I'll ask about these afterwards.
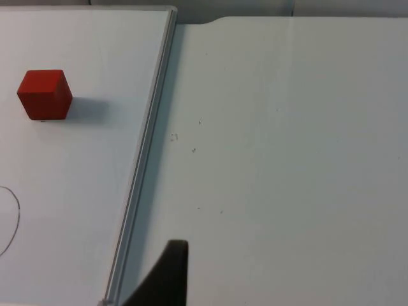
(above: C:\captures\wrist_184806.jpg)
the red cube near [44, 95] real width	7.1cm.
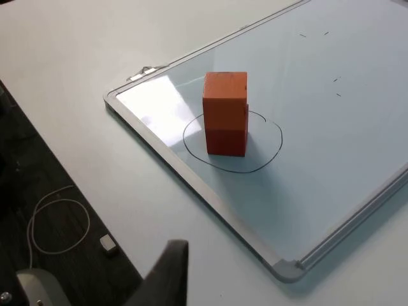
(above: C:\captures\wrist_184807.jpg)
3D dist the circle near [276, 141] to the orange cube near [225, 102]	12.2cm.
